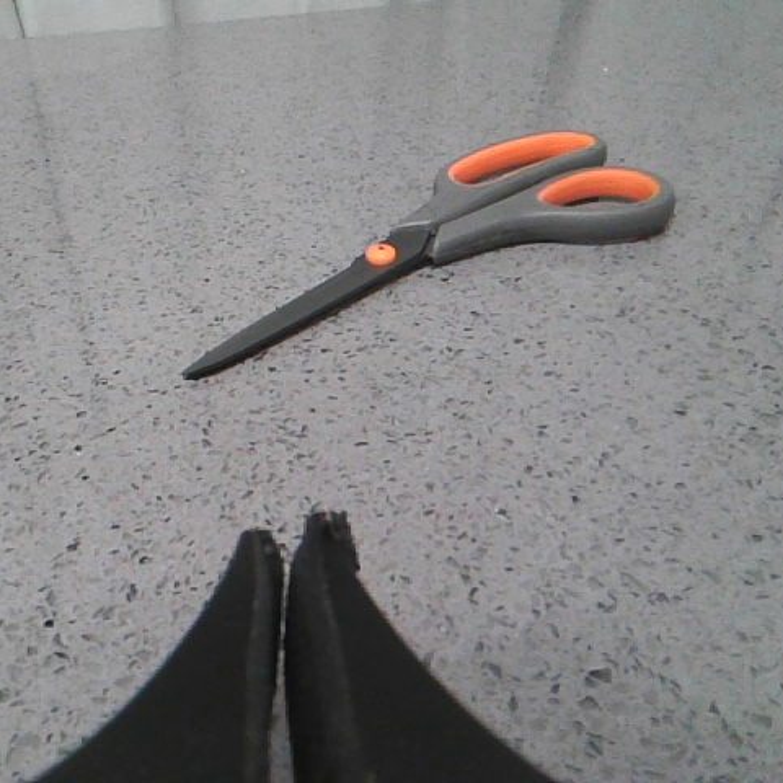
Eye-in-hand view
For the jaws to reach the whole scissors seen at (540, 186), they need to travel 9.4 centimetres to the right, 2.8 centimetres up and 19.2 centimetres forward.
